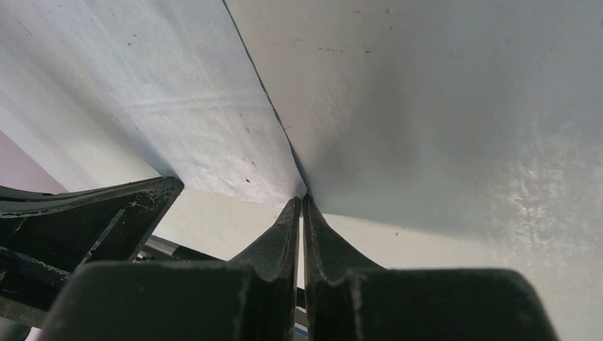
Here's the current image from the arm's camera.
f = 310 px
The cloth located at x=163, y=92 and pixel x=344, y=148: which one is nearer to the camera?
Pixel x=344, y=148
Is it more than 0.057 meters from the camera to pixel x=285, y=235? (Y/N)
Y
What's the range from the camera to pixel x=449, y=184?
9.7 centimeters
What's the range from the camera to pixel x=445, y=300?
3.0 centimeters
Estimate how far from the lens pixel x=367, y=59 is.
8.3 centimeters
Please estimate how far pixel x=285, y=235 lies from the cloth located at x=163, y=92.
10.3 centimeters
